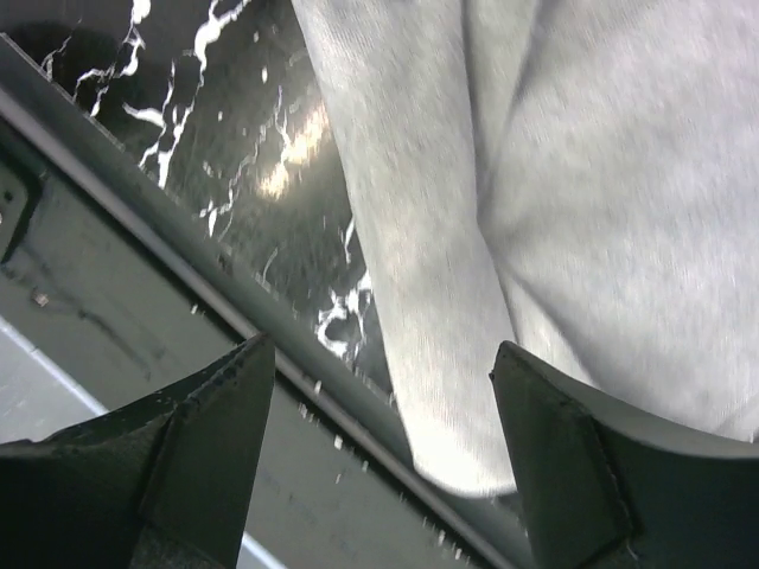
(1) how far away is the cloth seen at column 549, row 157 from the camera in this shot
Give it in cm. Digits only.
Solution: 18.2
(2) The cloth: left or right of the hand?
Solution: right
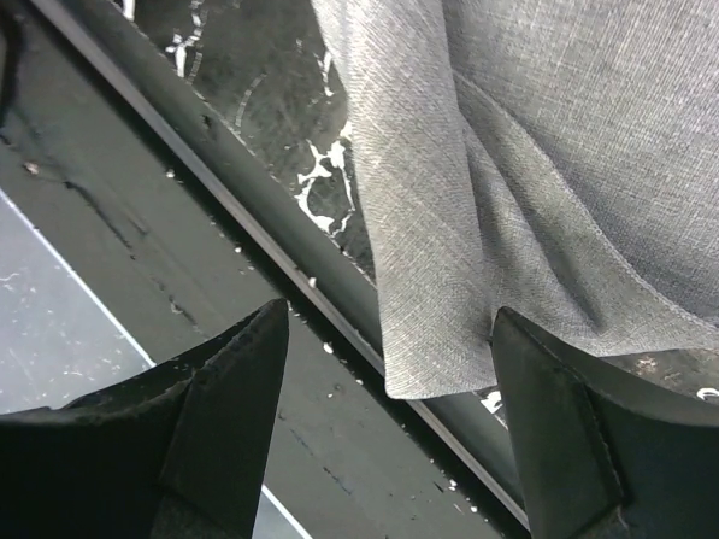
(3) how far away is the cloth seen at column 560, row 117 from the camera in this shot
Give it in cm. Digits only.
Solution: 14.1
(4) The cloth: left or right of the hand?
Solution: right
